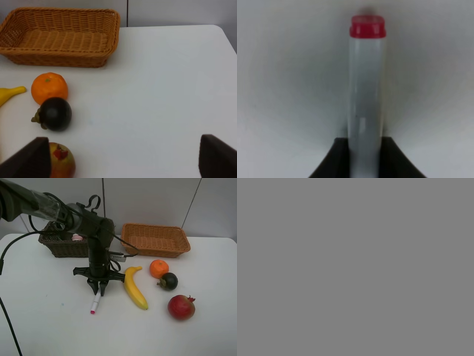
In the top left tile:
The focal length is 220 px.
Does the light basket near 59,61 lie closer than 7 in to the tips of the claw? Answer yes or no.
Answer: no
